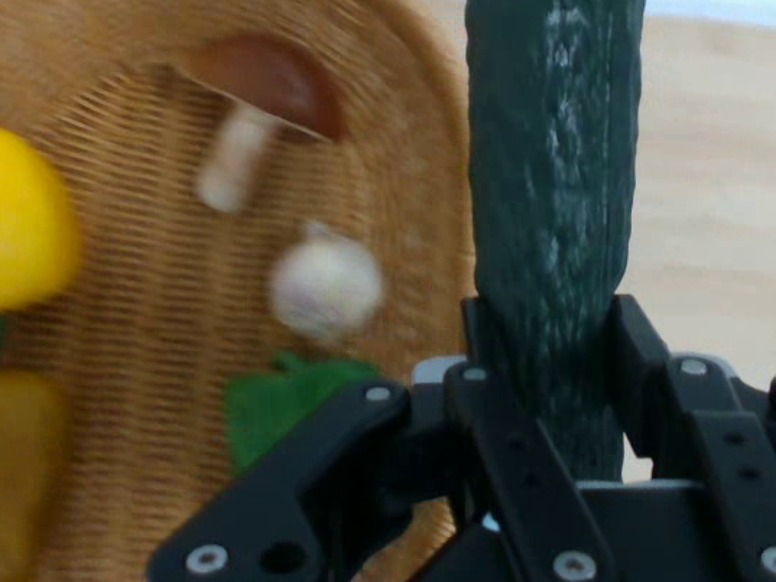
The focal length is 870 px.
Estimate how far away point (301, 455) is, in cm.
12.5
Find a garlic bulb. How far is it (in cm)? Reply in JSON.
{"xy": [325, 282], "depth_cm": 36.9}
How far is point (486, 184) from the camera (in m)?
0.180
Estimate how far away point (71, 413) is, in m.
0.367
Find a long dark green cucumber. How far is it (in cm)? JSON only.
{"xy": [554, 133], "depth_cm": 17.0}
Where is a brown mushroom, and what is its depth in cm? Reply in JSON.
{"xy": [257, 96], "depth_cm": 36.2}
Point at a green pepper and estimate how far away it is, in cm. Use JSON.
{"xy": [281, 406], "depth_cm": 33.6}
